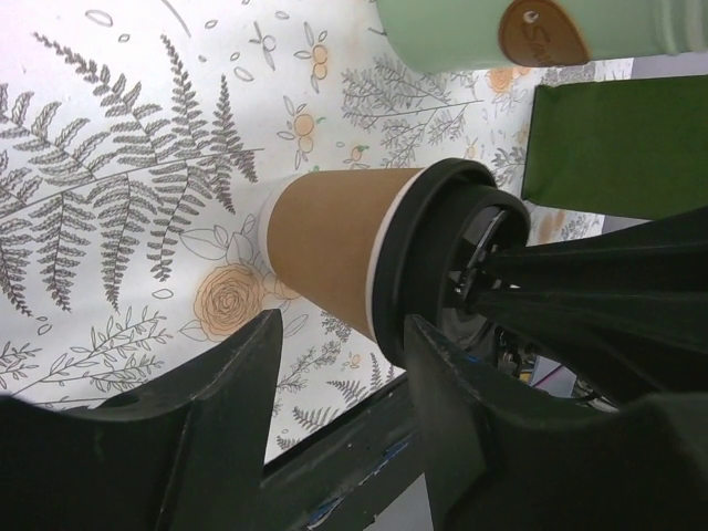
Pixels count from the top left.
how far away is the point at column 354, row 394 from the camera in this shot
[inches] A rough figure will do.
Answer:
It's about 12 in away.
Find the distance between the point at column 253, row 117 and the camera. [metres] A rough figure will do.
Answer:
0.20 m.
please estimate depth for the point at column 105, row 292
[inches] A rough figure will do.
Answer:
It's 7 in away.
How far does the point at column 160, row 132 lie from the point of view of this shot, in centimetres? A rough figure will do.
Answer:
That's 18 cm.
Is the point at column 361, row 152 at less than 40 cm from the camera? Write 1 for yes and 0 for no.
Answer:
1
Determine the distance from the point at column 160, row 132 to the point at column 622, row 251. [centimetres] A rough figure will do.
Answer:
That's roughly 18 cm.
